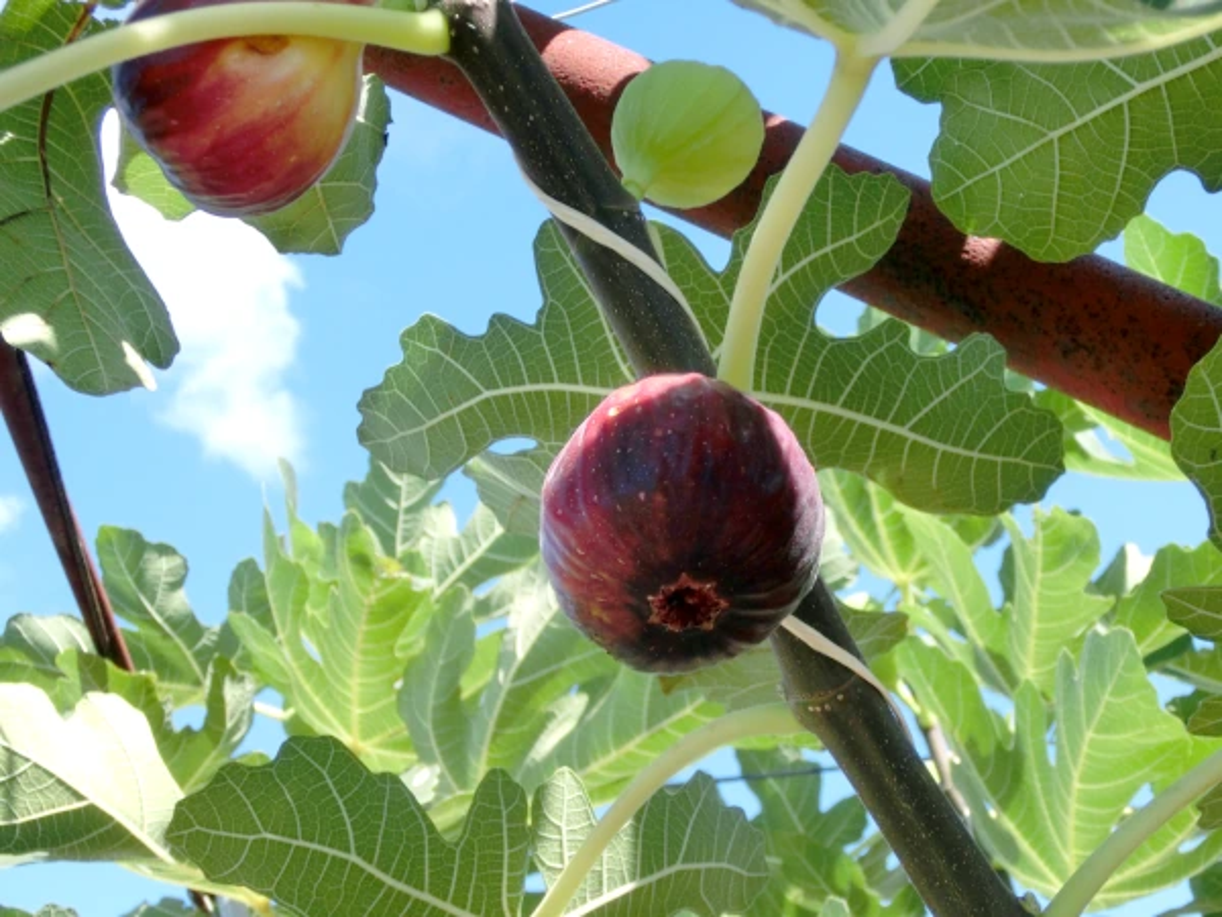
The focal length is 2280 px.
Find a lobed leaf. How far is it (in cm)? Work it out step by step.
Pixel: (795, 378)
Edges: (398, 365), (1058, 426)
Apparent size = √((1058 - 398)² + (426 - 365)²) = 663 px
Physical size ≈ 15.0 cm
Depth = focal length × physical size / apparent size = 2280 × 15.0 / 663 = 51.6 cm
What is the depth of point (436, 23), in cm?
41.0
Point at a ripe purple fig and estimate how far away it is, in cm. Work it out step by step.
Pixel: (681, 522)
Edges: (648, 671), (711, 380)
Apparent size = √((711 - 648)² + (671 - 380)²) = 298 px
Physical size ≈ 5.1 cm
Depth = focal length × physical size / apparent size = 2280 × 5.1 / 298 = 39.0 cm
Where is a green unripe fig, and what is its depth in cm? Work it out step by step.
Pixel: (685, 133)
Edges: (620, 166), (754, 100)
Apparent size = √((754 - 620)² + (166 - 100)²) = 149 px
Physical size ≈ 2.8 cm
Depth = focal length × physical size / apparent size = 2280 × 2.8 / 149 = 42.8 cm
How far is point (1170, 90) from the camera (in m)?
0.481
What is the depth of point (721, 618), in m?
0.393
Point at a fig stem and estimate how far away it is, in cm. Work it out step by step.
Pixel: (787, 217)
Edges: (721, 380), (852, 54)
Apparent size = √((852 - 721)² + (380 - 54)²) = 351 px
Physical size ≈ 6.2 cm
Depth = focal length × physical size / apparent size = 2280 × 6.2 / 351 = 40.3 cm
